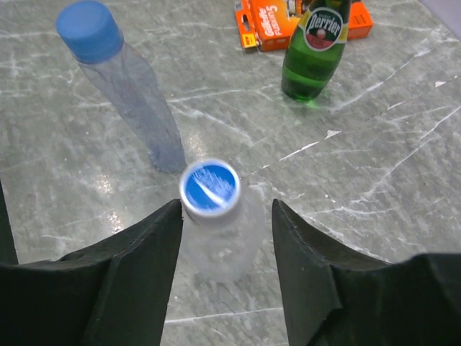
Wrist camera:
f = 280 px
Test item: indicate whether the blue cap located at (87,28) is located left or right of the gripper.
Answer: left
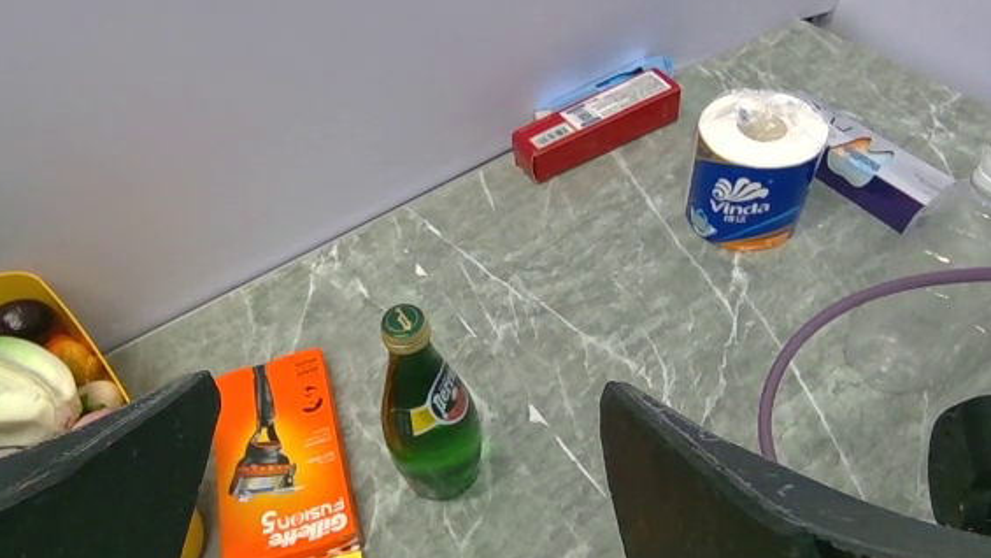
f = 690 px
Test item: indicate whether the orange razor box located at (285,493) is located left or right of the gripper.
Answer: left
